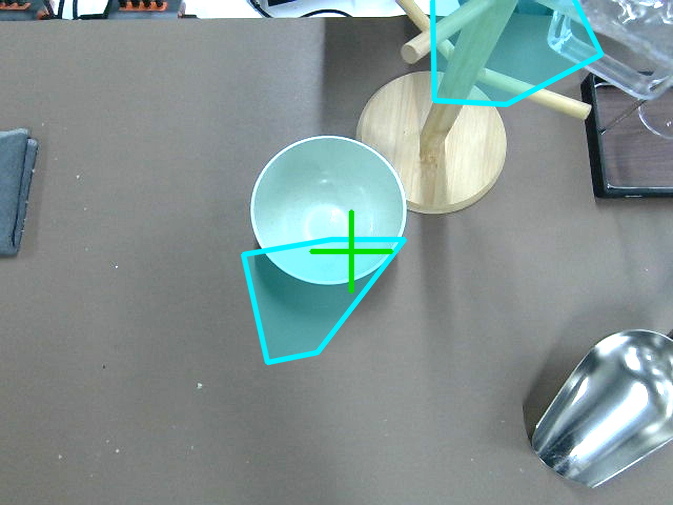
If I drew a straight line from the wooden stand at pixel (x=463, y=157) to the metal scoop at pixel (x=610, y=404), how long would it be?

0.261 m

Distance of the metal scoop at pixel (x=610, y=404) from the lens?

0.427 m

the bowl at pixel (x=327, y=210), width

0.135 m

